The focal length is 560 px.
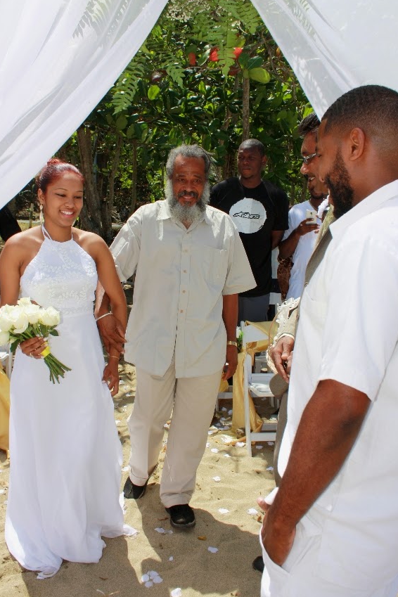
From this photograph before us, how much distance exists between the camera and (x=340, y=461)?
1.31 m

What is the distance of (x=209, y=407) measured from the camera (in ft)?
11.8

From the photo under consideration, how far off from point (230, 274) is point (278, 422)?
147cm

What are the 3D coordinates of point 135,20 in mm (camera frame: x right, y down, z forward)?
(-229, -998, 1998)

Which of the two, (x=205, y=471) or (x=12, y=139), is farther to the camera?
(x=205, y=471)

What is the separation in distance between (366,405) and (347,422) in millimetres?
59

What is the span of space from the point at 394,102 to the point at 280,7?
93 cm

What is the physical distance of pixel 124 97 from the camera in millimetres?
2756

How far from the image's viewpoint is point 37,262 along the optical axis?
3.18 metres

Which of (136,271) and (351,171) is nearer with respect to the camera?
(351,171)

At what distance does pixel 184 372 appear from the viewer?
11.4 feet

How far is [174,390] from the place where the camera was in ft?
12.0

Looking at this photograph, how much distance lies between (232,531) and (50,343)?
165 centimetres

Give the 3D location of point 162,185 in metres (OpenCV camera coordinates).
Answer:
(-0.91, -2.79, 13.79)

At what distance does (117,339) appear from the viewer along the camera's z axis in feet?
11.4

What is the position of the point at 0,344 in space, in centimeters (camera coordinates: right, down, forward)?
(-101, 24, 284)

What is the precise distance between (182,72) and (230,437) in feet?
10.2

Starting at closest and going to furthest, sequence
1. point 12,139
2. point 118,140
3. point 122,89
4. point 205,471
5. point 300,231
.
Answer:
point 12,139
point 122,89
point 205,471
point 300,231
point 118,140

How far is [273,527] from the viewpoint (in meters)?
1.41

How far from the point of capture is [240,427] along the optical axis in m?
5.01

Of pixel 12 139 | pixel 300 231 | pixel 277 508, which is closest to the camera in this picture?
pixel 277 508

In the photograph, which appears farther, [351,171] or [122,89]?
[122,89]

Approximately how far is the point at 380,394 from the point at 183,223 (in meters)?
2.32
